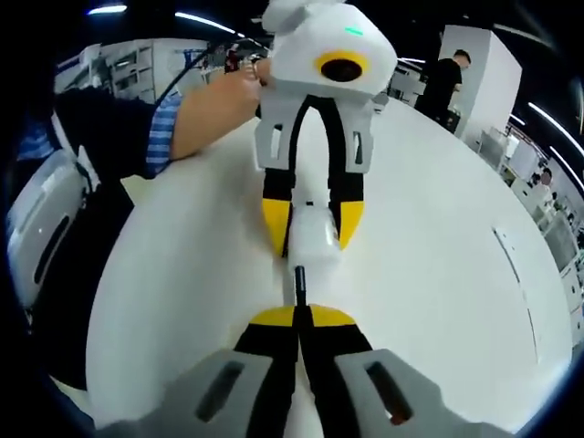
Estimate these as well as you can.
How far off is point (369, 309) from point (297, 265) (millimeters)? 69 mm
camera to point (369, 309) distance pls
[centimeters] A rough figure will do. 14 cm
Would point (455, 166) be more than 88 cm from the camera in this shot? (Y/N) N
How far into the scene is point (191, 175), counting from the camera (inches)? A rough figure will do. 9 in
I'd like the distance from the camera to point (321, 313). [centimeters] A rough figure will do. 10 cm
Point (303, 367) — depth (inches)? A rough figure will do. 4 in
